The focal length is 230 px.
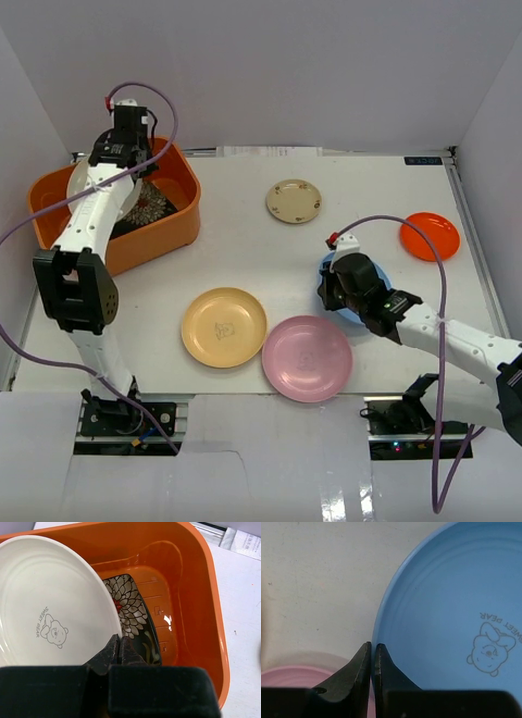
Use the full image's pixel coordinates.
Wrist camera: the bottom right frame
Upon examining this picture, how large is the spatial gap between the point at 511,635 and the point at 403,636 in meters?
0.082

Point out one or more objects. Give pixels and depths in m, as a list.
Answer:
- blue plate (477, 585): 0.168 m

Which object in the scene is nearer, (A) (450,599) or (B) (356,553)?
(A) (450,599)

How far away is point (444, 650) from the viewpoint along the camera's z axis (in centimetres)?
16.9

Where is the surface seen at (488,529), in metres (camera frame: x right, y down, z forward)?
(0.065, -0.061, 0.156)

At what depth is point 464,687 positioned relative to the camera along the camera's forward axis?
172 mm

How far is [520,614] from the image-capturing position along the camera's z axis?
172 millimetres

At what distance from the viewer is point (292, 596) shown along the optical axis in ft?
0.755

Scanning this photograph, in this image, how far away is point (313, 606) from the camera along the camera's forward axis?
0.744ft

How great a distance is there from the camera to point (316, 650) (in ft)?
0.740

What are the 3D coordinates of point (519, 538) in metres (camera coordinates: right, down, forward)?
(0.089, -0.057, 0.162)

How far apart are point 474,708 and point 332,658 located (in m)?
0.204

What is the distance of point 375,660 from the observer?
113 mm

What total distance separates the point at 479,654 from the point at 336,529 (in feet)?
0.571

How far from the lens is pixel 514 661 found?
0.174 meters

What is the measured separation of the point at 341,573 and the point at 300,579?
1.73 inches

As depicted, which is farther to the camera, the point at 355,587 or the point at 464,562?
the point at 355,587

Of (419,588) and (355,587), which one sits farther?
(355,587)
